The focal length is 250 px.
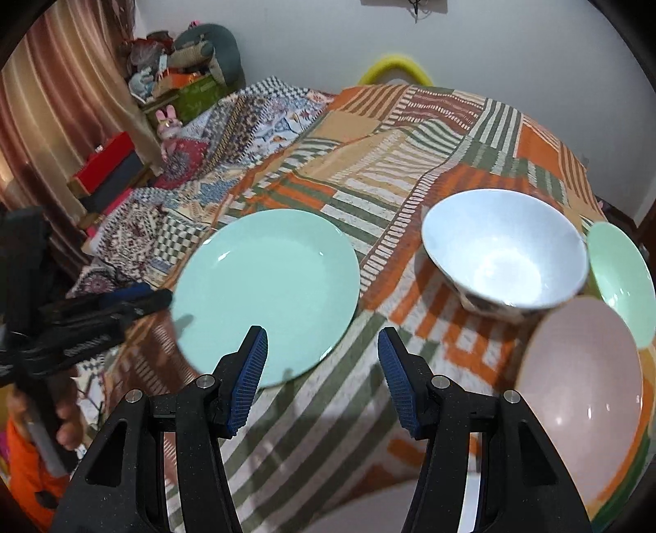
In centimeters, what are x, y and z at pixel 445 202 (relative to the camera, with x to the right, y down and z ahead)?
(11.4, -6.4, 20.6)

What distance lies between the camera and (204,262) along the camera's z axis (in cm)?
25.0

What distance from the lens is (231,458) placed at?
15.5 cm

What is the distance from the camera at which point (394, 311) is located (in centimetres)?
19.5

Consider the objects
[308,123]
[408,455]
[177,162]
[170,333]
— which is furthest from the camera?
[177,162]

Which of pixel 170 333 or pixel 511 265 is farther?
pixel 170 333

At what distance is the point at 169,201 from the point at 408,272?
0.548 metres

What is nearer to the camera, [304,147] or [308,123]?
[304,147]

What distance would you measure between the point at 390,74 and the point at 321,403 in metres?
1.430

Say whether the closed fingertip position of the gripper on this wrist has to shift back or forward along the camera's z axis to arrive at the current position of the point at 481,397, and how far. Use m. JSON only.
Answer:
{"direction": "back", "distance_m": 0.062}

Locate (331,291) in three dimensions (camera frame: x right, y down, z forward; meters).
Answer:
(0.009, 0.016, 0.214)

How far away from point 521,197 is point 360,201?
17.5 cm

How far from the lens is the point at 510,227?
7.43 inches

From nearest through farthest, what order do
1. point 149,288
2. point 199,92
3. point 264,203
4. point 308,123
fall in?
point 149,288, point 264,203, point 308,123, point 199,92

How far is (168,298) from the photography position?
0.184m

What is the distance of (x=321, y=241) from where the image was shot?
239 millimetres

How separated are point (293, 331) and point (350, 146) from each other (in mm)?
288

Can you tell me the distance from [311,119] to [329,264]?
0.550 metres

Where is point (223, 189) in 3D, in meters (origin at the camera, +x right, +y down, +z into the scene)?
(-0.235, -0.202, 0.560)

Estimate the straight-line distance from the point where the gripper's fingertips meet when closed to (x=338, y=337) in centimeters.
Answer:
6.0

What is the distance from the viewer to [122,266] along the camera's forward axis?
49.8cm

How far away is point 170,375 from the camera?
20.2 cm

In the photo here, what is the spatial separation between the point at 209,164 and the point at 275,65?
0.971 meters

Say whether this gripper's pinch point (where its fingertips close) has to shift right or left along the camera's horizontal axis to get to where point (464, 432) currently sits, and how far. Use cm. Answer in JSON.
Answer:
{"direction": "right", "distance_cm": 3.9}

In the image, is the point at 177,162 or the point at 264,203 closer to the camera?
the point at 264,203

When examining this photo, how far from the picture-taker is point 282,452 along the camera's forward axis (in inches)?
6.02

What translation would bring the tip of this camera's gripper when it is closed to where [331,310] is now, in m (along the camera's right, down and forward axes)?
(0.008, -0.006, 0.074)
